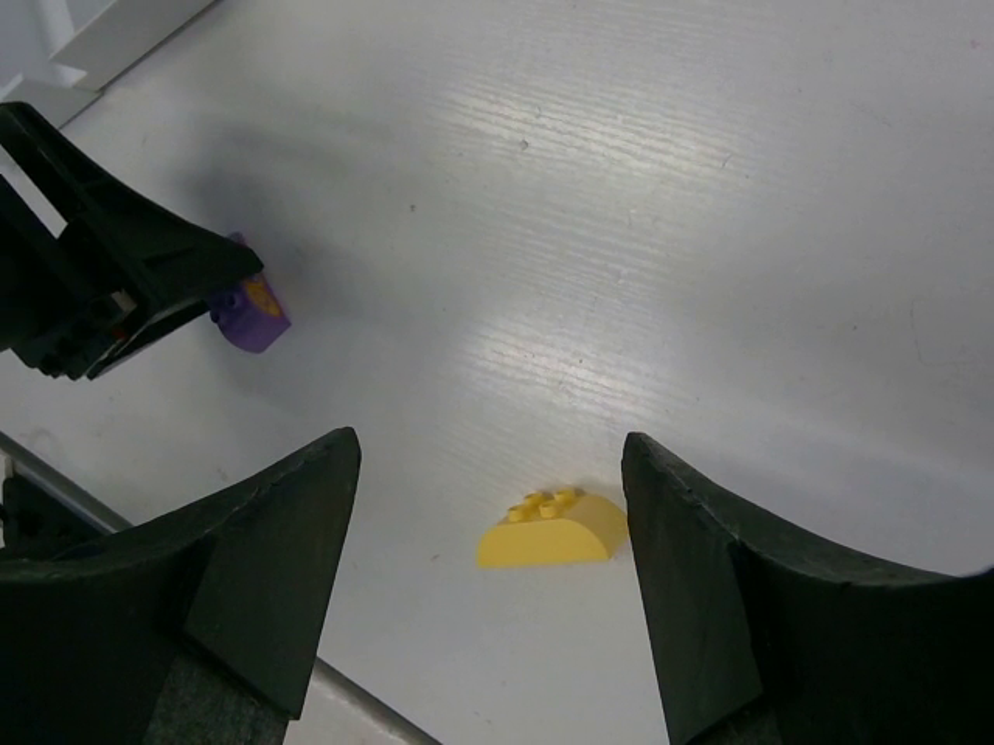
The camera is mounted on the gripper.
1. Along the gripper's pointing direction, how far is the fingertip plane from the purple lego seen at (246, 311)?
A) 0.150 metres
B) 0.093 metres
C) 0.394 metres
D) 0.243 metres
A) 0.150 metres
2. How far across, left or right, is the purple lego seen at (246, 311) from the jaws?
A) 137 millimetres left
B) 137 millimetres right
A) 137 millimetres left
